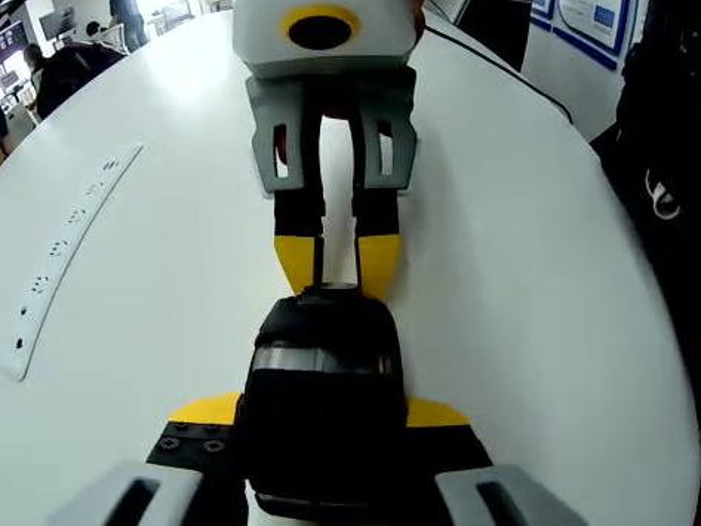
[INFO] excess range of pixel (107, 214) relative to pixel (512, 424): 9 cm
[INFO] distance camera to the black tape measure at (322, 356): 8 cm
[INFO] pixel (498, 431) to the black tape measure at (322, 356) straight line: 12 cm
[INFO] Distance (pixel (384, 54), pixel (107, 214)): 28 cm
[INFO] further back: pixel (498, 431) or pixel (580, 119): Pixel (580, 119)
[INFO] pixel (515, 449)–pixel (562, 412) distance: 4 cm
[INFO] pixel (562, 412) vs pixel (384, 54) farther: Pixel (562, 412)
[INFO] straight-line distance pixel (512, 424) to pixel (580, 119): 222 cm
